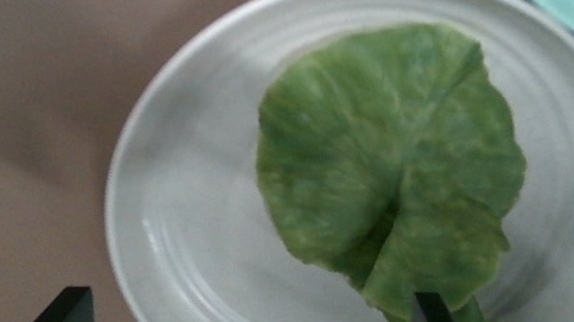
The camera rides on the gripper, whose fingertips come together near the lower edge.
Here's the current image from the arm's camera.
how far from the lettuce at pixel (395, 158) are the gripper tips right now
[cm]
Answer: 7.9
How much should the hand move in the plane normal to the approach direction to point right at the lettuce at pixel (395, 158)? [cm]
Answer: right 5.1; up 4.2
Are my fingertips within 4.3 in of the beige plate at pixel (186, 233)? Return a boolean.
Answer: True
